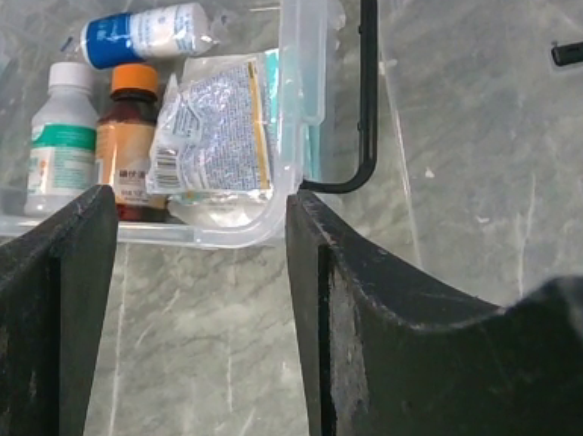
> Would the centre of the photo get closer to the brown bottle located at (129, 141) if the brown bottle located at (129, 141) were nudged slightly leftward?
no
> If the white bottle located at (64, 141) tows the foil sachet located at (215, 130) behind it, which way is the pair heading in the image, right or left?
left
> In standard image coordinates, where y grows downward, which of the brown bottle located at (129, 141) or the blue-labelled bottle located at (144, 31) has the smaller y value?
the blue-labelled bottle
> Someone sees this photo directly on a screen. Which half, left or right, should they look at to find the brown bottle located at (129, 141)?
left
